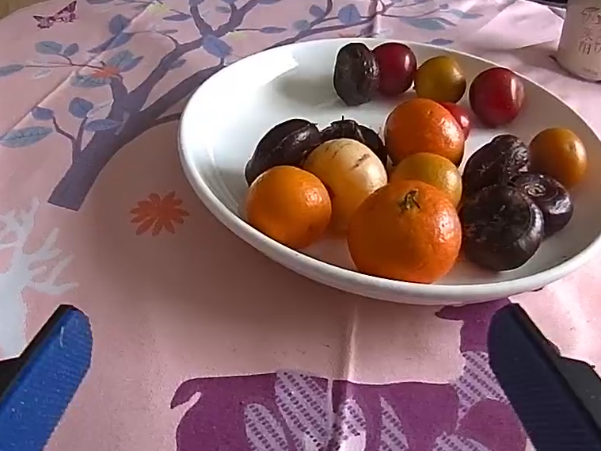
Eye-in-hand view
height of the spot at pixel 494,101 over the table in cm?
2.6 cm
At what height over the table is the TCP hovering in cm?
6.5 cm
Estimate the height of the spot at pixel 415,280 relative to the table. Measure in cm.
3.4 cm
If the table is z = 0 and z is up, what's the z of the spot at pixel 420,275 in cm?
3.7 cm
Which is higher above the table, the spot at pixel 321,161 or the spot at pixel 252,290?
The spot at pixel 321,161
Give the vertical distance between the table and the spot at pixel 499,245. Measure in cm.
2.7 cm
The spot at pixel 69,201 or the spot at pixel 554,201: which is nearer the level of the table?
The spot at pixel 69,201
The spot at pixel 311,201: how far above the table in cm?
4.2 cm
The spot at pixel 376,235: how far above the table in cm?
4.5 cm
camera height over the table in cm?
17.3 cm
